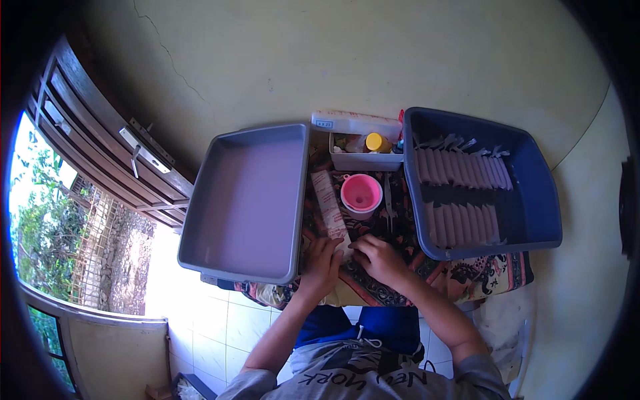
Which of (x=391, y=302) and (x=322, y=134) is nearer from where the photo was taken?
(x=391, y=302)

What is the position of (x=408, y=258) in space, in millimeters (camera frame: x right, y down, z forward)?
(202, 119, 442)

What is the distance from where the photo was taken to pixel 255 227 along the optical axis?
503 mm

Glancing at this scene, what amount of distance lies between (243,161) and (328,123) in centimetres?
24.2

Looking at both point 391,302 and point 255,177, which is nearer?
point 391,302

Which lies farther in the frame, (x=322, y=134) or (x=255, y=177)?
(x=322, y=134)

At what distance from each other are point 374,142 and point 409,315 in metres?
0.459

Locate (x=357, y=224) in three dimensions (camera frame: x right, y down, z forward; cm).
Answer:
(8.3, 4.0, 49.4)

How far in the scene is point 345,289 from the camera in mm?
430

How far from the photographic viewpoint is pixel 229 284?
46.8cm

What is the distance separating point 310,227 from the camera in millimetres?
500

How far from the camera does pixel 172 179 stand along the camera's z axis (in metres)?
0.615

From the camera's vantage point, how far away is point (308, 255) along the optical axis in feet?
1.389

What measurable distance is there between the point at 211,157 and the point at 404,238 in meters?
0.548

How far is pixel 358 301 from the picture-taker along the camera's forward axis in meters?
0.415

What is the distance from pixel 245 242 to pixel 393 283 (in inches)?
14.26

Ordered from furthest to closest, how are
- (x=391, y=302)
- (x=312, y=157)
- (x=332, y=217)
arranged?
(x=312, y=157) → (x=332, y=217) → (x=391, y=302)

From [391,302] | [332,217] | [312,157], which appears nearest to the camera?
[391,302]

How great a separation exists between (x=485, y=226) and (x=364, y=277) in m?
0.352

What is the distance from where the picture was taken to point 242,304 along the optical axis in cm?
105.3

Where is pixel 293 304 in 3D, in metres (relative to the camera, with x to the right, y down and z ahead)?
(-0.060, 0.194, 0.378)

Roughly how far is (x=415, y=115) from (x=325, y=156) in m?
0.274

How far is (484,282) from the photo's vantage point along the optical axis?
0.380m
